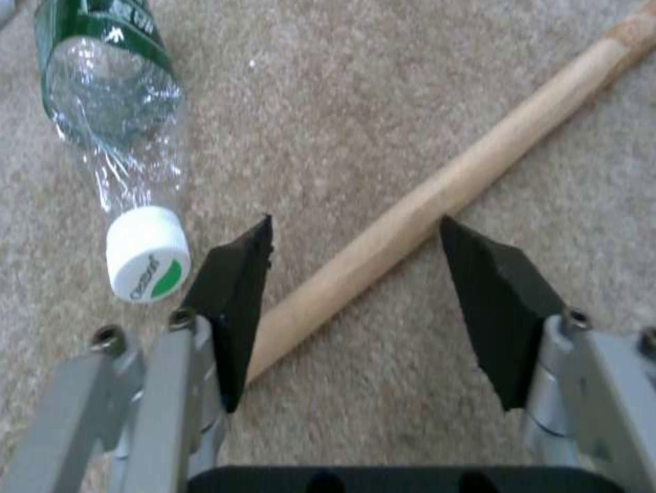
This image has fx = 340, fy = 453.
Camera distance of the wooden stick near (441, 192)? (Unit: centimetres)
approx. 13.5 cm
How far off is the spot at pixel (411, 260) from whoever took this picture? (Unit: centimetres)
approx. 14.1 cm
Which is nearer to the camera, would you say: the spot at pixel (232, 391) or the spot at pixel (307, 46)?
the spot at pixel (232, 391)
